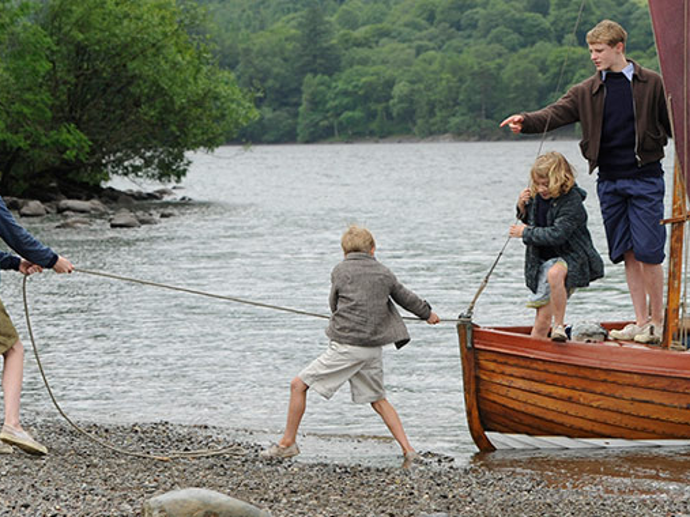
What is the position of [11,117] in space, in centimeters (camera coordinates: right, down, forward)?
(-1249, -527, 4480)

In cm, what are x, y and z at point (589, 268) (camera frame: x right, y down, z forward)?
(199, 8, 977)

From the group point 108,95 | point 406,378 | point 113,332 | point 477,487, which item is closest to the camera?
point 477,487

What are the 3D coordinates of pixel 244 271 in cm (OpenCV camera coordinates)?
(-235, 30, 2789)

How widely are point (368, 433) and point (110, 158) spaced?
44166 mm

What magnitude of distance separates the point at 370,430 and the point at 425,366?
365cm

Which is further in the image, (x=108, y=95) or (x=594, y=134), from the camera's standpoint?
(x=108, y=95)

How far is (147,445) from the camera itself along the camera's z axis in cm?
1051

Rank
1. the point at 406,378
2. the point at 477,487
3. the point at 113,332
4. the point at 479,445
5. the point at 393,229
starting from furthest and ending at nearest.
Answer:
1. the point at 393,229
2. the point at 113,332
3. the point at 406,378
4. the point at 479,445
5. the point at 477,487

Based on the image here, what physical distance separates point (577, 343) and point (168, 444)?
146 inches

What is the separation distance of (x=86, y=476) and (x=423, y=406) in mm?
5577

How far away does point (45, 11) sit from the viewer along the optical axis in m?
48.1

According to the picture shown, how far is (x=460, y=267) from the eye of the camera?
2878 cm

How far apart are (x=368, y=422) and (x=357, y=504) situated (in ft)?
14.6

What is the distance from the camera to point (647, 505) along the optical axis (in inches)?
346

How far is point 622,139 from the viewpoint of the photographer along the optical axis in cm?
1025

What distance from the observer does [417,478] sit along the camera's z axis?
30.5ft

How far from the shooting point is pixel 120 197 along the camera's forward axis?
53282 millimetres

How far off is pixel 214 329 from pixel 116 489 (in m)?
11.2

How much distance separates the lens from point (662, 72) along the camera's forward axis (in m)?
10.1

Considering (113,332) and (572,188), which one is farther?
(113,332)

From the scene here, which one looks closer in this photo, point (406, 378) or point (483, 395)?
point (483, 395)

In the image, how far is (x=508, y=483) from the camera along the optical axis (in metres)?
9.32
